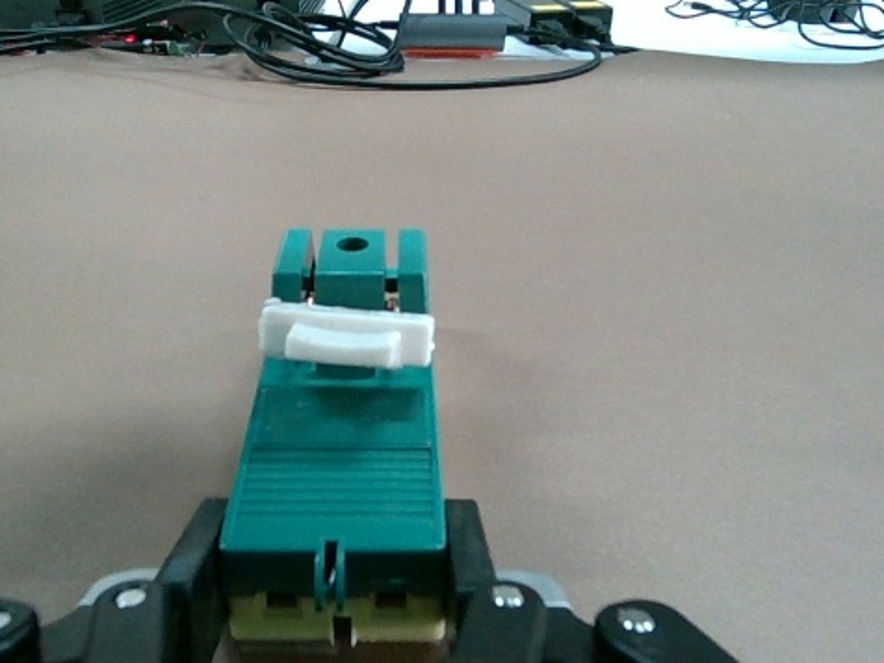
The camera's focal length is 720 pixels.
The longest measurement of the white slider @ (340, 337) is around 0.038 meters.
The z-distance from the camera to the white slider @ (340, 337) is 0.154 meters.
